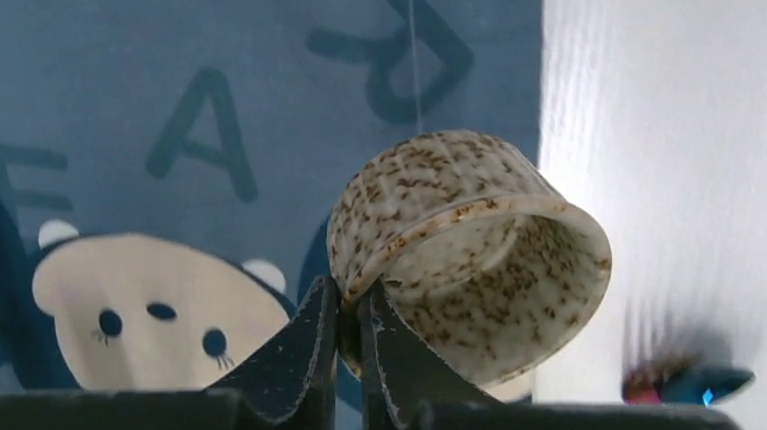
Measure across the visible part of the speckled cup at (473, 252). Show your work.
Actual size ≈ 7.7 cm
Edges: (357, 176), (585, 325)
Size in the image = √((585 - 357)² + (325 - 176)²) = 272 px
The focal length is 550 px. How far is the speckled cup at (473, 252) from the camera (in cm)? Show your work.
Distance = focal length × actual size / size in the image = 550 × 7.7 / 272 = 15.6 cm
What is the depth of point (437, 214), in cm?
11.9
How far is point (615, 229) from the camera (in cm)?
24.1
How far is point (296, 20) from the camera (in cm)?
20.9
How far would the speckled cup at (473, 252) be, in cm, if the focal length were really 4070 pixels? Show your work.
Distance = focal length × actual size / size in the image = 4070 × 7.7 / 272 = 115.2 cm
